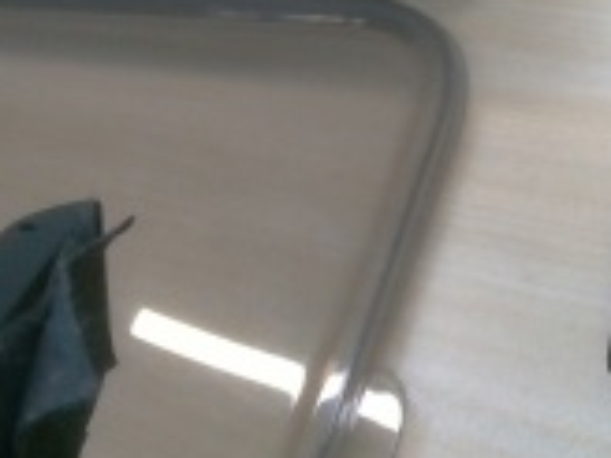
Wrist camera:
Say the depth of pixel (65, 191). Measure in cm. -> 20.9 centimetres.
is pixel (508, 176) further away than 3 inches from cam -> Yes.
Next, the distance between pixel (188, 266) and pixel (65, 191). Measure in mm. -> 46 millimetres.
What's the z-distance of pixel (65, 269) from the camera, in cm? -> 8.4 centimetres.
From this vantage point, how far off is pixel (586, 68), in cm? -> 18.3 centimetres.
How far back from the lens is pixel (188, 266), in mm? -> 186 millimetres.
